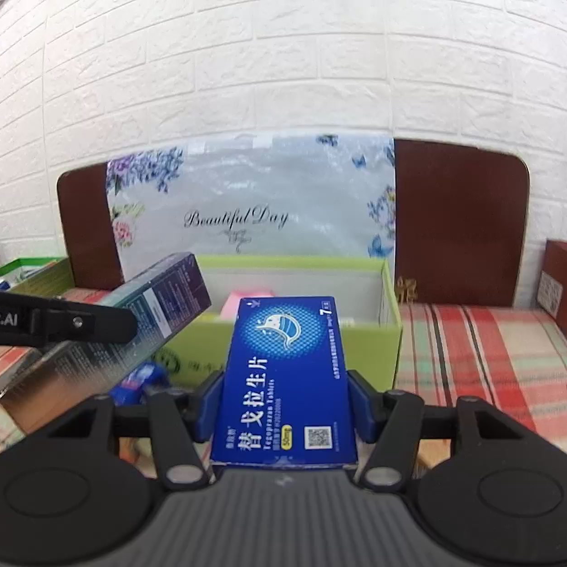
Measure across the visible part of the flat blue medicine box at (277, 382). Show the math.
Actual size ≈ 4.7 cm
Endpoints: (223, 382), (347, 382)
Apparent size = 347 − 223 = 124 px
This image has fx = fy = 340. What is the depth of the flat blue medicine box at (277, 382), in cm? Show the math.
Distance = focal length × actual size / apparent size = 340 × 4.7 / 124 = 12.9 cm
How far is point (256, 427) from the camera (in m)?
0.109
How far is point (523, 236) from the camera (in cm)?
40.6
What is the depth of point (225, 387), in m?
0.123
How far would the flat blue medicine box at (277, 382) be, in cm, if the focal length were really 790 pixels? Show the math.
Distance = focal length × actual size / apparent size = 790 × 4.7 / 124 = 29.9 cm
